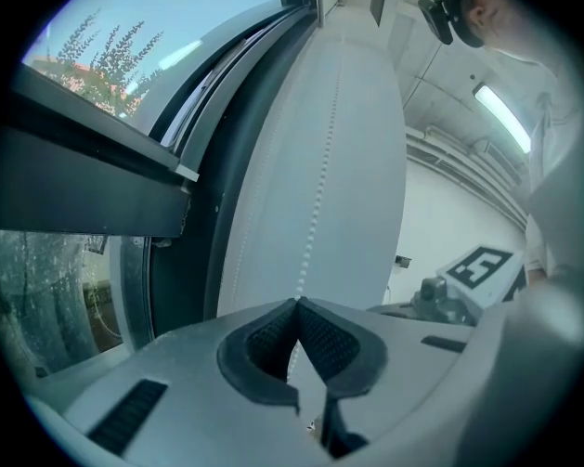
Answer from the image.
**Question:** Is it the spot at (236, 304) or the spot at (187, 201) that's farther from the camera? Reply in plain English.
**Answer:** The spot at (236, 304) is farther.

**Question:** How far into the scene is the spot at (301, 148), counting from the camera in metres? Round it. Reply in plain English.
**Answer:** 0.18 meters.

**Question:** Give the depth of the beads @ (319, 183) relative to the camera. (in metres) Round it. Reply in plain English.
**Answer:** I'd estimate 0.18 meters.

**Question:** Give me the depth of the spot at (292, 264). (in metres) Round it. Reply in plain English.
**Answer:** It's roughly 0.18 meters from the lens.

**Question:** What's the distance from my viewpoint to the spot at (248, 204) in metres? Round it. Reply in plain English.
**Answer:** Somewhere near 0.19 meters.

